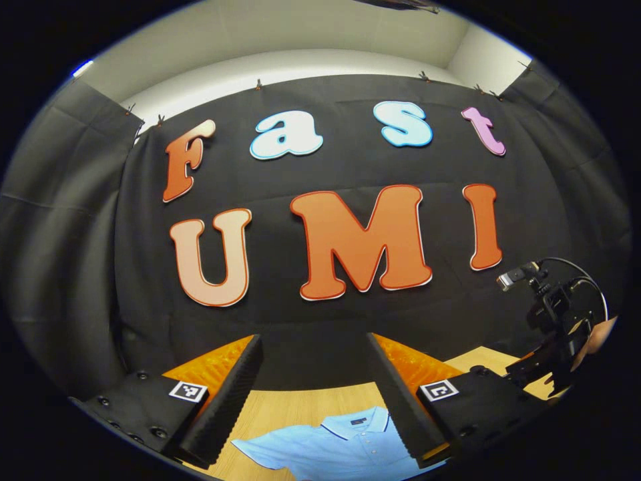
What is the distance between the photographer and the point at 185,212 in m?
0.626

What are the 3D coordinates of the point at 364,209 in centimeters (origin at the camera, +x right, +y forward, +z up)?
(12.3, 58.4, 9.9)

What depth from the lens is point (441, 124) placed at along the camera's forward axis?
601 millimetres

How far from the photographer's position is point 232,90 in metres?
0.723

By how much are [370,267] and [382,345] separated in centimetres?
45.0

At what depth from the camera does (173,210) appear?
0.631 m

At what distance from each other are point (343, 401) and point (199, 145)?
1.136 meters

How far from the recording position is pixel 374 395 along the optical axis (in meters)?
0.480

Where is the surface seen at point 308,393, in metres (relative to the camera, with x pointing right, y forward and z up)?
(-0.035, 0.542, -0.584)

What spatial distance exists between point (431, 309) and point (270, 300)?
1.599 ft

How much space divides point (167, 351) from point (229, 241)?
55.6cm

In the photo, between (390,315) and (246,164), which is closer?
(390,315)

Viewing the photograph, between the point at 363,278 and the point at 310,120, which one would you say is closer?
the point at 363,278

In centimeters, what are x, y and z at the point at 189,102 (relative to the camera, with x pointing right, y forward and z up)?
(-68.1, 73.5, 83.9)

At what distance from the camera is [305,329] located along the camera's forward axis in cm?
56.8

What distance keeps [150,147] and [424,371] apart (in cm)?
118.1

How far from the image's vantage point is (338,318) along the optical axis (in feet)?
1.860

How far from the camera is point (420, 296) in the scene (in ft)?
1.850

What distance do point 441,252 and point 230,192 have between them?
2.239 ft

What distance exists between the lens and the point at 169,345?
0.555 metres
